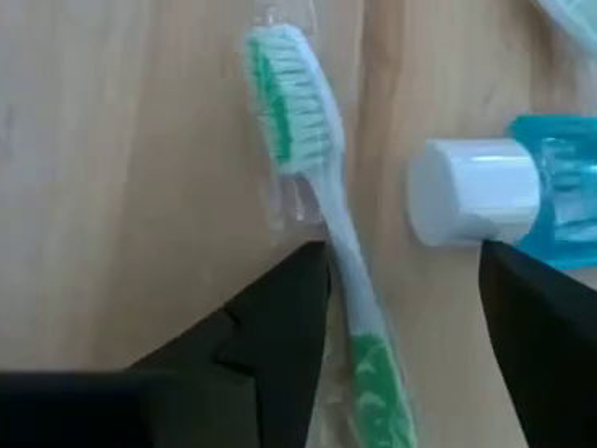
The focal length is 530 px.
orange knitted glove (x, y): Not in the image.
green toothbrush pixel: (315, 179)
